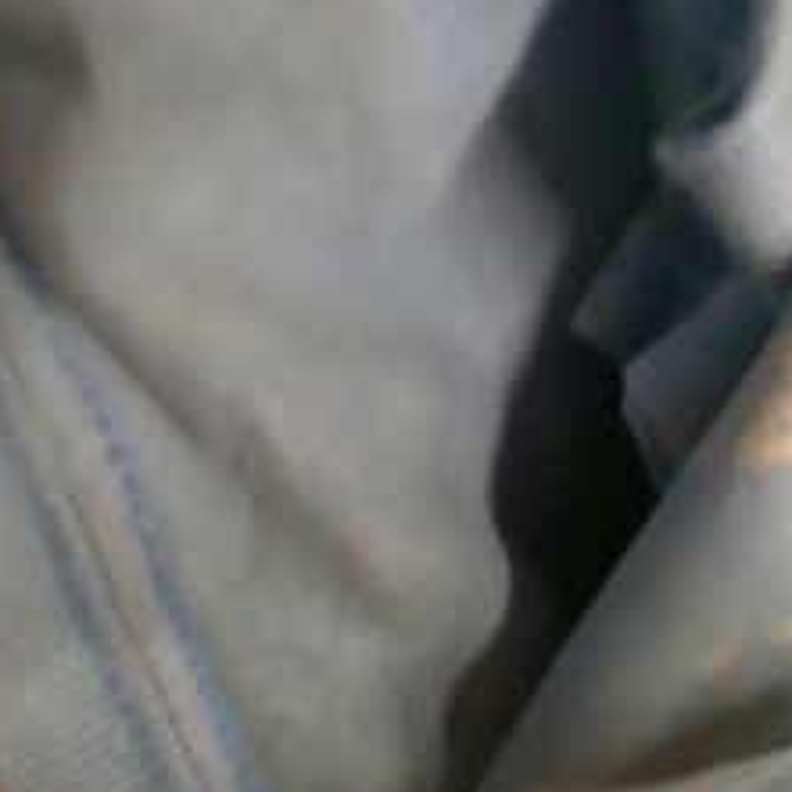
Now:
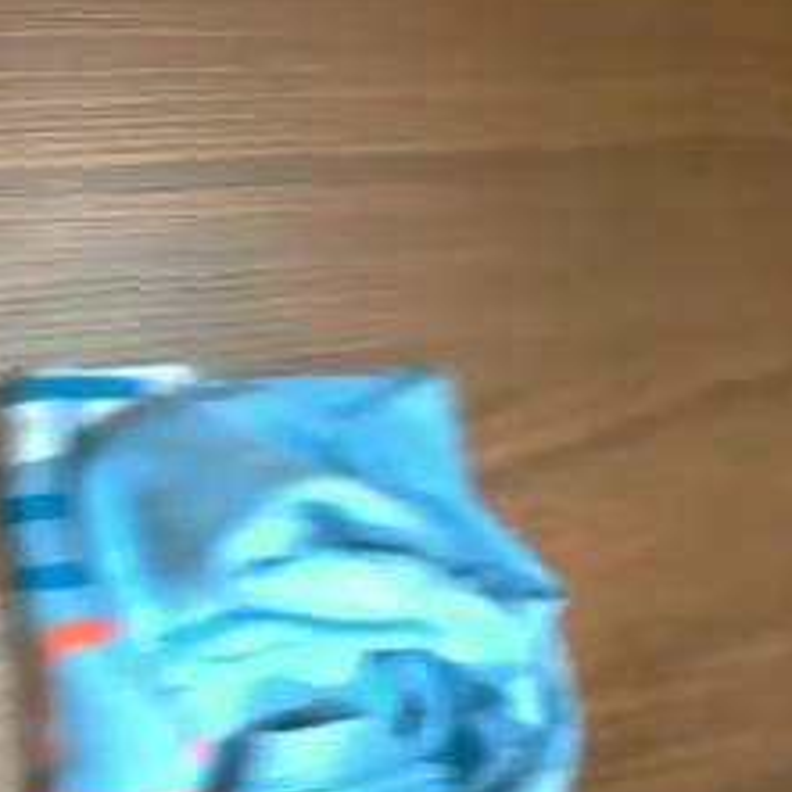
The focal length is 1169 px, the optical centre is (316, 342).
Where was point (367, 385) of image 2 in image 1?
out of view
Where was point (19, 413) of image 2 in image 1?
out of view
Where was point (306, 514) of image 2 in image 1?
out of view
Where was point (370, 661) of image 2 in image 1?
out of view
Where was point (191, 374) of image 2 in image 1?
out of view
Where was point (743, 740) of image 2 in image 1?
out of view
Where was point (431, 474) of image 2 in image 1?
out of view
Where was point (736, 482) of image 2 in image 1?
out of view
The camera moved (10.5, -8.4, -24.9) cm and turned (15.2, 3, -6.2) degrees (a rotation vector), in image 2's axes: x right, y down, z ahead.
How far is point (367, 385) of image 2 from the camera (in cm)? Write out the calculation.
In image 1: out of view, so can't triangulate
Depth ≈ 42.2 cm
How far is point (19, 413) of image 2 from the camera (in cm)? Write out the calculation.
In image 1: out of view, so can't triangulate
Depth ≈ 35.1 cm
